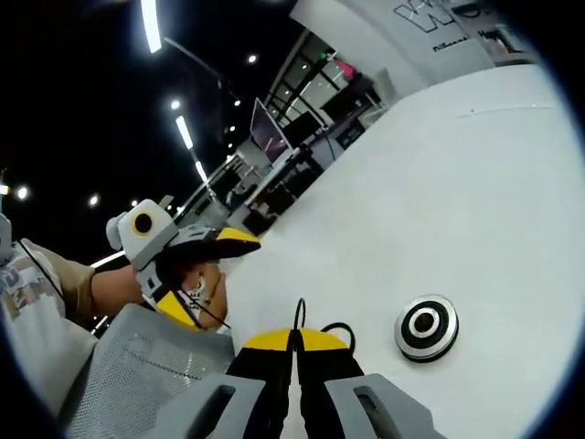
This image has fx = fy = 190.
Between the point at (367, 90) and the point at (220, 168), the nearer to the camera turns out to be the point at (367, 90).
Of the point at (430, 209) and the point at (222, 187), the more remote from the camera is the point at (222, 187).
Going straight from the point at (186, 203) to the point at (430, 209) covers 15.9 ft.
